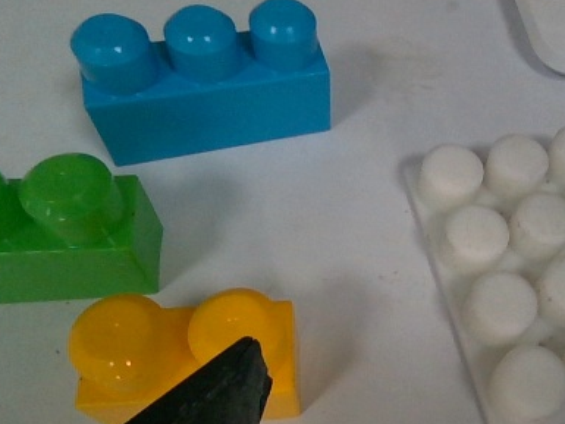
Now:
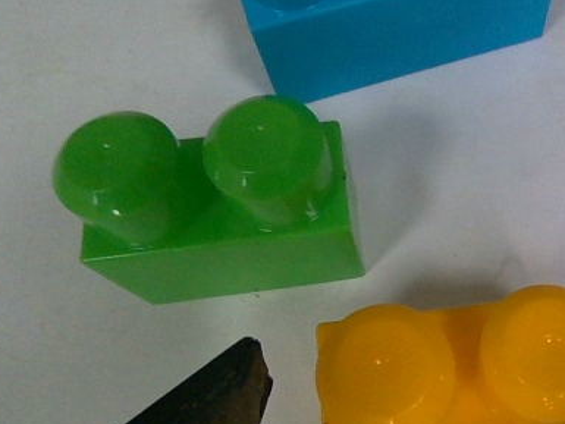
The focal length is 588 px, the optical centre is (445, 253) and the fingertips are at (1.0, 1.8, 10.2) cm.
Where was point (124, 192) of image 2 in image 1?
out of view
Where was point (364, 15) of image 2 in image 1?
[177, 104]
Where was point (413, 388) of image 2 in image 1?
[133, 343]
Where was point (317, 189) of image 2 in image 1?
[110, 221]
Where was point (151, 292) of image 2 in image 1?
out of view
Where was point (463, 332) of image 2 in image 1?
[184, 317]
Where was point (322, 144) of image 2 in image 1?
[110, 188]
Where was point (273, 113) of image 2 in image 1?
[74, 164]
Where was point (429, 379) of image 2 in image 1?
[145, 338]
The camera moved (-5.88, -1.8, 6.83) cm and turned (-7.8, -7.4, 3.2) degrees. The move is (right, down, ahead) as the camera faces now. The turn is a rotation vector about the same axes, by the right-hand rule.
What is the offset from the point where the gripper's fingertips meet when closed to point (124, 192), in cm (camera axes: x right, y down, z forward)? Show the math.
Same point in image 1: out of view, so can't triangulate
Estimated depth ≈ 12.1 cm
Right of the camera = (x − centre x) × depth ÷ focal length = (124 − 445) × 12.1 ÷ 588 = -6.6 cm
Down from the camera = (y − centre y) × depth ÷ focal length = (192 − 253) × 12.1 ÷ 588 = -1.3 cm
From the fingertips = (right, down, depth) − fingertips = (-6.6, -1.3, 12.1) − (1.0, 1.8, 10.2) = (-7.6, -3.1, 1.9) cm
Would closing now pinch that exact spot? no
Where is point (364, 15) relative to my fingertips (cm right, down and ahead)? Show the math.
Same point in image 1: (177, 104)
Lens distortion: small
Without the rotation = (177, 104) rotated by (7.8, 7.4, -3.2) degrees = (245, 38)
Parallax in x = 245 − 364 = -119 px
Pixels from centre = 245 − 445 = -200 px
Depth = (focal length × move right − pixels from centre × move ahead) ÷ parallax = (588 × (-5.88) − (-200) × 6.83) ÷ (-119) = (-3457.44 − (-1366)) ÷ (-119) = -2091.44 ÷ (-119) = 17.6 cm
Right of the camera = (x − centre x) × depth ÷ focal length = (364 − 445) × 17.6 ÷ 588 = -2.4 cm
Down from the camera = (y − centre y) × depth ÷ focal length = (15 − 253) × 17.6 ÷ 588 = -7.1 cm
From the fingertips = (right, down, depth) − fingertips = (-2.4, -7.1, 17.6) − (1.0, 1.8, 10.2) = (-3.4, -8.9, 7.4) cm
Would closing now pinch that exact spot? no
